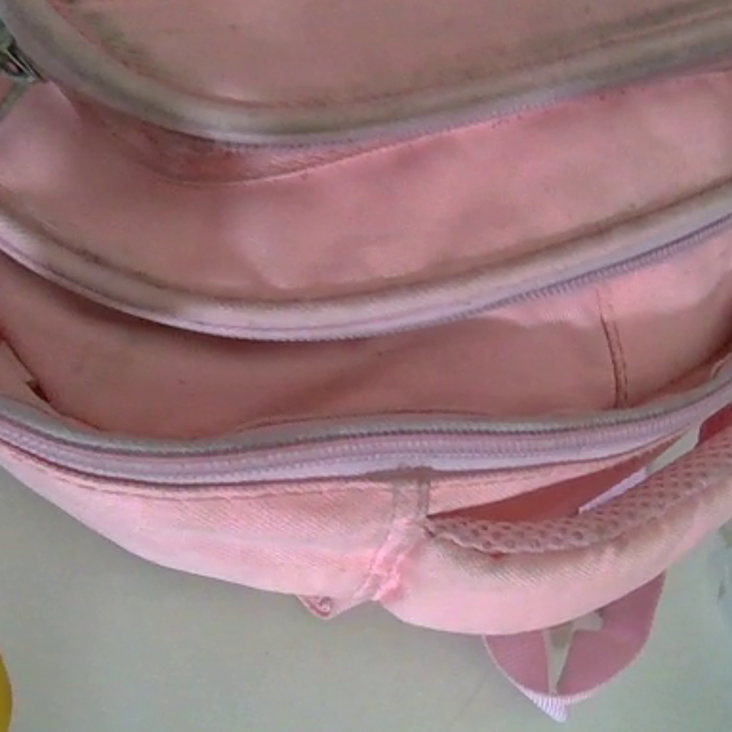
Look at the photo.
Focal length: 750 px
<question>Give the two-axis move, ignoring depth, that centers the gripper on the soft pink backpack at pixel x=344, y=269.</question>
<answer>0.7 centimeters to the left; 3.2 centimeters up.</answer>
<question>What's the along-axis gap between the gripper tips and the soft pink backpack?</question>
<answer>Approx. 6.8 centimeters.</answer>
